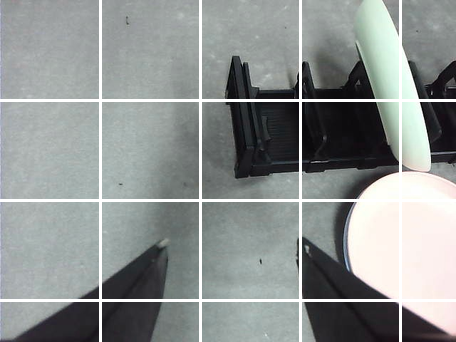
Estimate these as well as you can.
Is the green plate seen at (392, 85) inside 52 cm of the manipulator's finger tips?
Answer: yes
